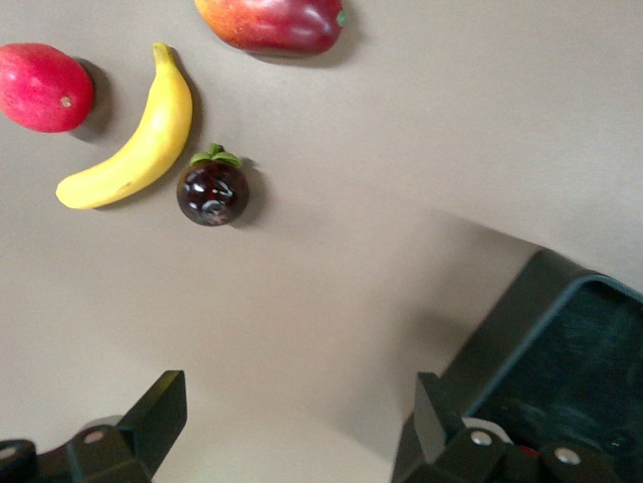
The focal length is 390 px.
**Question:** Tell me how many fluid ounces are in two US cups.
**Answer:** There are 16 US fluid ounces in two US cups.

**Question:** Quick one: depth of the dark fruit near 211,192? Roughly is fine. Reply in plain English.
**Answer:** Somewhere near 13 in.

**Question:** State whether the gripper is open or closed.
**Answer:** The gripper is open.

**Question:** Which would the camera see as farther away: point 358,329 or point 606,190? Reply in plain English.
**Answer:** I think point 358,329.

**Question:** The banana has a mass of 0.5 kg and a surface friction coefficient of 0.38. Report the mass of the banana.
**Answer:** 0.5 kg

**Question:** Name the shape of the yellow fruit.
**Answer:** curved and elongated

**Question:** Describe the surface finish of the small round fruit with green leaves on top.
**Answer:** smooth and shiny

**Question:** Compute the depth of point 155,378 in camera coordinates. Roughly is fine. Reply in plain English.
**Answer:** 18 in.

